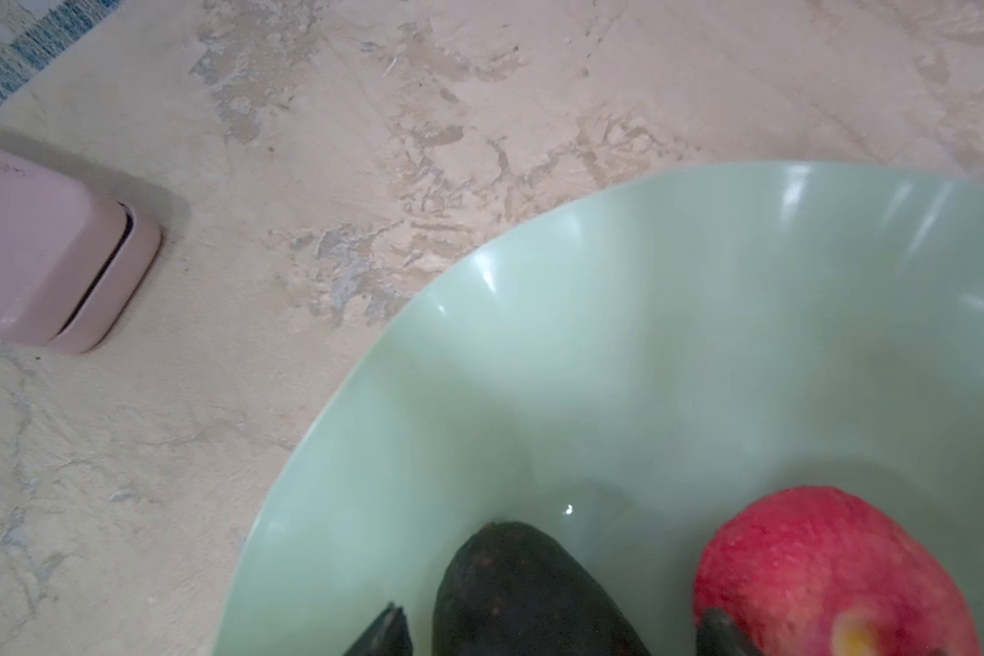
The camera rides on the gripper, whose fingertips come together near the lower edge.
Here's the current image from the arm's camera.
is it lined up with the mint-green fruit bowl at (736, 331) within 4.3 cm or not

No

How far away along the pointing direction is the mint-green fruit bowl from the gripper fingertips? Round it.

6 cm

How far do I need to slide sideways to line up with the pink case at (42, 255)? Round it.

20 cm to the left

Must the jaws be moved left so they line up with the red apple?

No

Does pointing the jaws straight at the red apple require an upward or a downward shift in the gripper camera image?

Up

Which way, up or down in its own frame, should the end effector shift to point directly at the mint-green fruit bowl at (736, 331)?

Up

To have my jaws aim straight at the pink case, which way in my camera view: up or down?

Up

